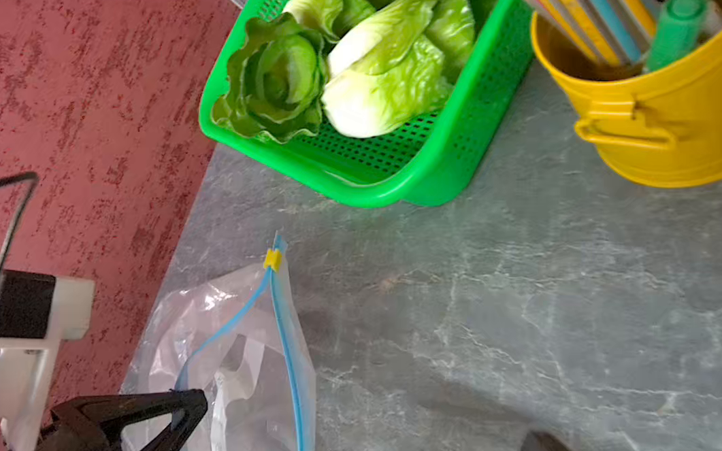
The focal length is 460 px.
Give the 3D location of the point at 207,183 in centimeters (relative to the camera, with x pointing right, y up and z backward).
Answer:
(-23.4, 6.0, -66.3)

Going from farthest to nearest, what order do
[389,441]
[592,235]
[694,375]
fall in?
[389,441]
[592,235]
[694,375]

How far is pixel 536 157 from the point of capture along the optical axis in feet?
1.20

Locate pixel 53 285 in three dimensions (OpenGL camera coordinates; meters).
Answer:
(-0.160, -0.029, -0.217)

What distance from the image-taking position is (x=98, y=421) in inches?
9.09

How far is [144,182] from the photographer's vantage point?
0.66m

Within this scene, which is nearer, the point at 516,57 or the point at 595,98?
the point at 595,98

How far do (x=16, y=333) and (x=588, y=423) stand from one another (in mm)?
316

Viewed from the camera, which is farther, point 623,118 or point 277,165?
point 277,165

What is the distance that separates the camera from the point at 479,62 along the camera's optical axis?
296 mm

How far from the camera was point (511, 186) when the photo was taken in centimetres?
36.9

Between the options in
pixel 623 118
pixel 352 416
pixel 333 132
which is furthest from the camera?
pixel 333 132

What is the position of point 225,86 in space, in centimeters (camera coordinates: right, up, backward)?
(-17.3, 16.5, -55.3)

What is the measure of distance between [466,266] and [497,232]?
0.107 feet

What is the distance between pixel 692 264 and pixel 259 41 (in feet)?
1.18

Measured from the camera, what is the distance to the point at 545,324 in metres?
0.32

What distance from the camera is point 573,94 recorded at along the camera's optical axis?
0.839 feet

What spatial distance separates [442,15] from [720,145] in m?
0.18

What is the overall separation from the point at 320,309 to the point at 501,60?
0.25 metres

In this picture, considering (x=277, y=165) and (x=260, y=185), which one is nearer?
(x=277, y=165)

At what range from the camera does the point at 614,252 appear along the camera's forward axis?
1.030ft

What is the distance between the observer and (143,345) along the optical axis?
0.62 m

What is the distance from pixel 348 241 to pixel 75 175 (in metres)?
0.42
